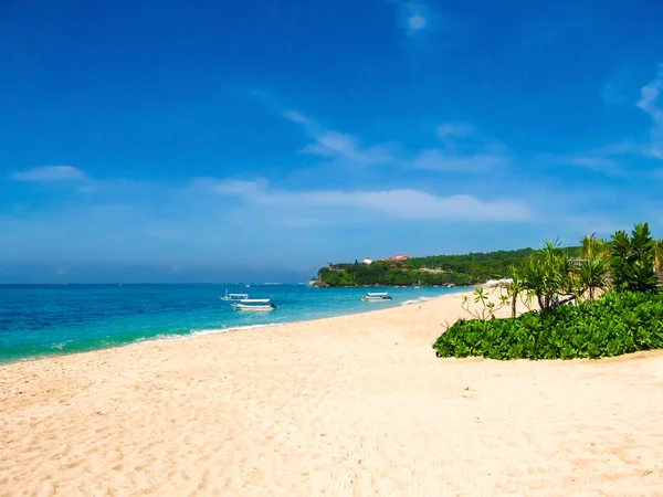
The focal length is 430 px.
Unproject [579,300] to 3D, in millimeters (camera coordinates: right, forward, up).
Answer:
(7544, 12977, -1596)

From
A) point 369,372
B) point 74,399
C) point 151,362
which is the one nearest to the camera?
point 74,399

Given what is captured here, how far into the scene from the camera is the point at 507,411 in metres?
6.74

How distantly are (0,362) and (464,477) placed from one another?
17849mm

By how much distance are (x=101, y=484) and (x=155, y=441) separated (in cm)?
138

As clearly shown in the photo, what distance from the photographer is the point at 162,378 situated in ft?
36.0

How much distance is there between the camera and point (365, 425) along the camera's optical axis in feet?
22.3

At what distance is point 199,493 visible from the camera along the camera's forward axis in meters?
4.92

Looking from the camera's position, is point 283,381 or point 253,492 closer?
point 253,492

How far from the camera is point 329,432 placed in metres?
6.66

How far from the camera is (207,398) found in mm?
9008

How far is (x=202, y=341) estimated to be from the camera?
18609mm

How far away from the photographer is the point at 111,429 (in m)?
7.13

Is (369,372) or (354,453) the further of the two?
(369,372)

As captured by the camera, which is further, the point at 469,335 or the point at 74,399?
the point at 469,335

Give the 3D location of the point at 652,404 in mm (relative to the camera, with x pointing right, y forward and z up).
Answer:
(4646, 6176, -2263)

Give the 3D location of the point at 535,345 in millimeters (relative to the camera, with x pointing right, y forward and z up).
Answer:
(5017, 10500, -2379)

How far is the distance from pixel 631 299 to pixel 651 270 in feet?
10.1

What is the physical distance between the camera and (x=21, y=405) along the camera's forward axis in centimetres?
889

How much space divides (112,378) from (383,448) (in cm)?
866

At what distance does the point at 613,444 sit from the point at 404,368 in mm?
6900

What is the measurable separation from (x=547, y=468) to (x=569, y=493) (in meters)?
0.49

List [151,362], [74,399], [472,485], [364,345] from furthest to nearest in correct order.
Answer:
1. [364,345]
2. [151,362]
3. [74,399]
4. [472,485]
